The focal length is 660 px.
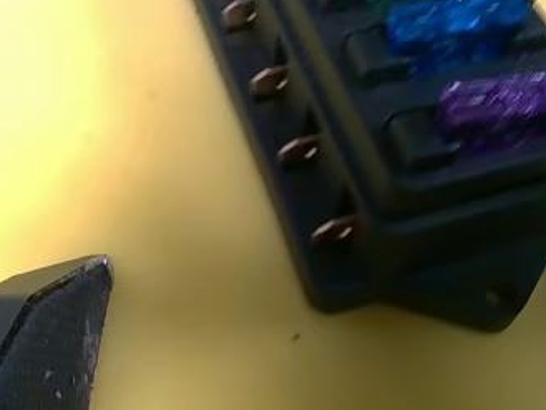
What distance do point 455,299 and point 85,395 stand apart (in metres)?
0.053

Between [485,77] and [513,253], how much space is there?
0.086ft

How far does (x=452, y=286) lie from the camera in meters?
0.095

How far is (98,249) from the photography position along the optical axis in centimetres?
10.9

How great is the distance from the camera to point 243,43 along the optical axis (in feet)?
0.409

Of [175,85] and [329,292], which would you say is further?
[175,85]

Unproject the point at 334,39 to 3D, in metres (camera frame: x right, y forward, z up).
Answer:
(0.009, 0.096, 0.024)

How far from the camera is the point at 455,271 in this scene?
0.096 metres

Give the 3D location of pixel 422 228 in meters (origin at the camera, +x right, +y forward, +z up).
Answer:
(0.020, 0.086, -0.003)

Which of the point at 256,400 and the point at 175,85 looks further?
the point at 175,85

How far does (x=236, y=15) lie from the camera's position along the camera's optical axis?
125 mm

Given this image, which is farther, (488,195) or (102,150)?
(102,150)

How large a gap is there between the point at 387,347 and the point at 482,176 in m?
0.033

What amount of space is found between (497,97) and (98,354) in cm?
6.7

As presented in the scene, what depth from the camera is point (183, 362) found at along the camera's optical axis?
99 millimetres

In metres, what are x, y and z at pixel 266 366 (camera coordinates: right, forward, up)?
(-0.001, 0.100, -0.025)

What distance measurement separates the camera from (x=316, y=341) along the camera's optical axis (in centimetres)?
10.2

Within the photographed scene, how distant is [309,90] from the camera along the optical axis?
10.0 cm

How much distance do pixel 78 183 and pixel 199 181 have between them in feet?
0.071

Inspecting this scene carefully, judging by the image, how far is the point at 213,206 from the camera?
0.114 meters

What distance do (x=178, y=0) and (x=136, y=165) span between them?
0.152ft
